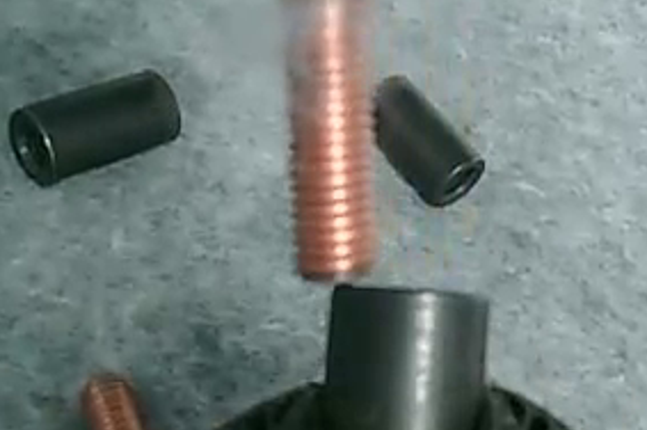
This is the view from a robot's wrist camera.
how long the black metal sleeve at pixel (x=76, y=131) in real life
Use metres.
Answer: 0.037 m
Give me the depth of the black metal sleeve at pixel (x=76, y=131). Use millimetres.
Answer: 225 mm
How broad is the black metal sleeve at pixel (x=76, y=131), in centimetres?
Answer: 1.7 cm
